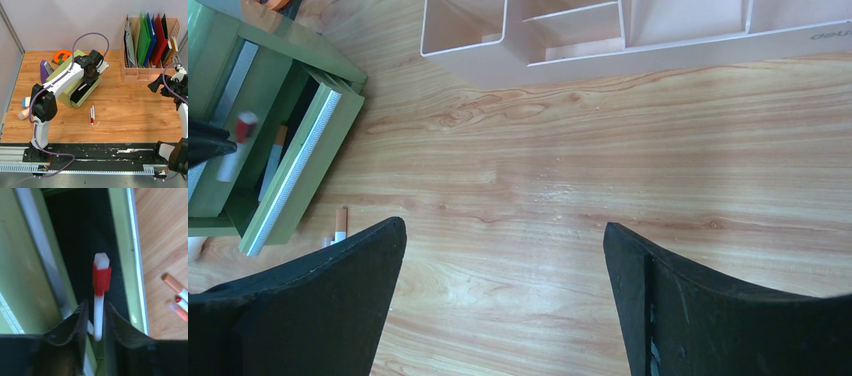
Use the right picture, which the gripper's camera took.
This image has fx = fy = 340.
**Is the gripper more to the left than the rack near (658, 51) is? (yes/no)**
Yes.

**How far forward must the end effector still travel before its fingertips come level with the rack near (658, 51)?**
15 cm.

